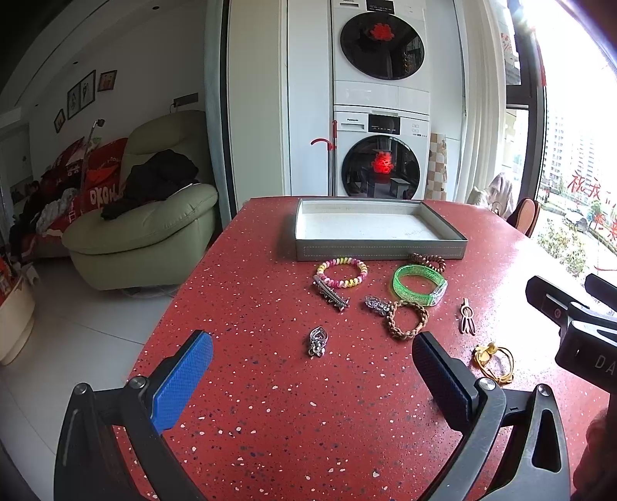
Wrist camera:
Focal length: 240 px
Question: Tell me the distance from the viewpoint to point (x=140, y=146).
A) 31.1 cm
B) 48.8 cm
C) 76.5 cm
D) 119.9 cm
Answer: D)

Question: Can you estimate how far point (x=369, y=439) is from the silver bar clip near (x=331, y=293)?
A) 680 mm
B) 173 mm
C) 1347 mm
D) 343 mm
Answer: B)

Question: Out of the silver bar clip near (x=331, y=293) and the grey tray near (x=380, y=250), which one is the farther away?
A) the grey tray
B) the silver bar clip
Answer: A)

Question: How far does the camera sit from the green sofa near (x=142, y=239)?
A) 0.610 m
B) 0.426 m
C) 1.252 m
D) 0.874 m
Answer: D)

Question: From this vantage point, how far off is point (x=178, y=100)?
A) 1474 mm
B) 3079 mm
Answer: A)

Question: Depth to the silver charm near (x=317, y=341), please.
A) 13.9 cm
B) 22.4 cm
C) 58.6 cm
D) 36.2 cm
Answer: B)

